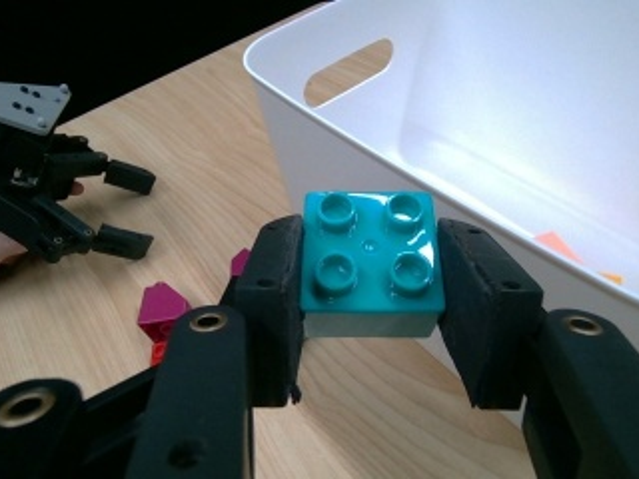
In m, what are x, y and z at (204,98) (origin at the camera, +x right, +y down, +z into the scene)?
(-0.135, -0.166, 0.515)

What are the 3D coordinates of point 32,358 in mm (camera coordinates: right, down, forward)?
(-201, 84, 310)

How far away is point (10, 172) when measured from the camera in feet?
1.01

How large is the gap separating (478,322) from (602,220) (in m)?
0.28

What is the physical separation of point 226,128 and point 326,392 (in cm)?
31.1

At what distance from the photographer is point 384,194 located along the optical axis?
0.12 m

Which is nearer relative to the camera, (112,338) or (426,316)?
(426,316)

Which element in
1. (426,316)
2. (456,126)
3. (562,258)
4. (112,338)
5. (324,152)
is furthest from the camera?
(456,126)

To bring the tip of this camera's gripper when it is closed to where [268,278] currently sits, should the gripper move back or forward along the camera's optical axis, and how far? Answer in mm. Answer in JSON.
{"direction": "back", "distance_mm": 34}

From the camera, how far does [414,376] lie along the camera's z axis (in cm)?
25.8

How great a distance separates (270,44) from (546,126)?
0.643 feet

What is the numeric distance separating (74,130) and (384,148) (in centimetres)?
37.1

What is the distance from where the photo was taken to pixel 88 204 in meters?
0.41

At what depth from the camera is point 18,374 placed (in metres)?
0.30

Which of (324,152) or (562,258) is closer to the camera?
(562,258)

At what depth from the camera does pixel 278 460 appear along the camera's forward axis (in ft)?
0.78

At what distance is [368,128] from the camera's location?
34.6cm

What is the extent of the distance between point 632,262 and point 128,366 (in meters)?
0.34

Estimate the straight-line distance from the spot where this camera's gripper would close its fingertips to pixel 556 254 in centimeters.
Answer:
5.8

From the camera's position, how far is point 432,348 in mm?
243

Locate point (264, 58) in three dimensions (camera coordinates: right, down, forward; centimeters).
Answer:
(-3.2, -10.6, 25.5)

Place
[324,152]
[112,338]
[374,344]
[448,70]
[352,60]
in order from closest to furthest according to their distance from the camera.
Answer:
[324,152] → [374,344] → [112,338] → [448,70] → [352,60]

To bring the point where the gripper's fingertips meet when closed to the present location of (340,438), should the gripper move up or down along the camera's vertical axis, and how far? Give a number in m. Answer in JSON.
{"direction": "down", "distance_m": 0.104}

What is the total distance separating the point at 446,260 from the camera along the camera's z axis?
3.74 inches

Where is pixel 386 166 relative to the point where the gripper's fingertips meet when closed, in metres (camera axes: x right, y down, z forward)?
(0.013, -0.035, 0.054)

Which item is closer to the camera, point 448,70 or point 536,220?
point 536,220

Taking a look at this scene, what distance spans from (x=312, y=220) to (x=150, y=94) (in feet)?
1.67
